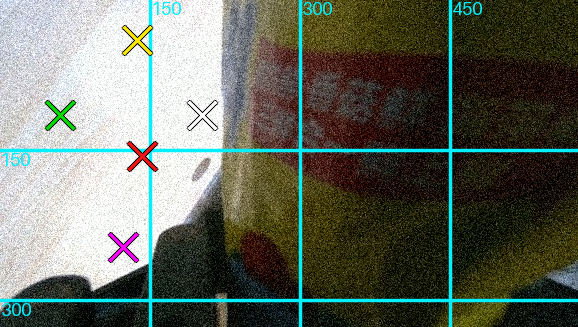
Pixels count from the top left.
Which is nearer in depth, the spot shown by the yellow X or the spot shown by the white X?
spot shown by the yellow X
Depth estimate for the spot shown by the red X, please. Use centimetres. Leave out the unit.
33.8
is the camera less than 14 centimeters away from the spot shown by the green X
nope
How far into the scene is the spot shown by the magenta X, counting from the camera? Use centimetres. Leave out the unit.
42.4
